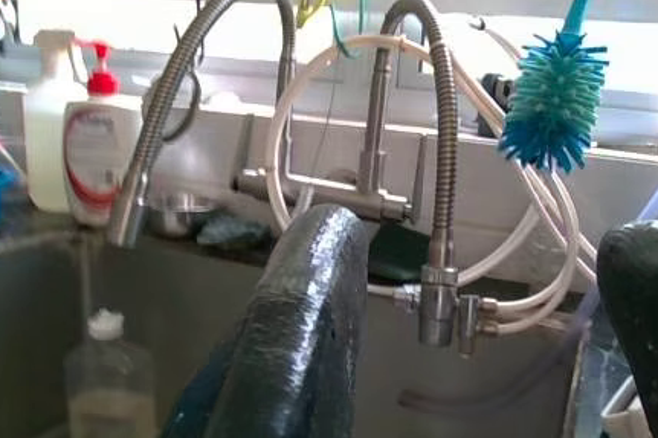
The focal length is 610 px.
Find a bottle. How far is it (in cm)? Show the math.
Location: (107, 371)
Endpoints: (68, 395), (153, 392)
Size in pixels = √((153 − 68)² + (395 − 392)²) = 85 px
True size ≈ 8.2 cm
Distance from the camera = focal length × true size ÷ size in pixels = 610 × 8.2 ÷ 85 = 58.8 cm
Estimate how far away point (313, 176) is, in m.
0.607
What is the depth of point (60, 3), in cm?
71.7
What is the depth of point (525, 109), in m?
0.387
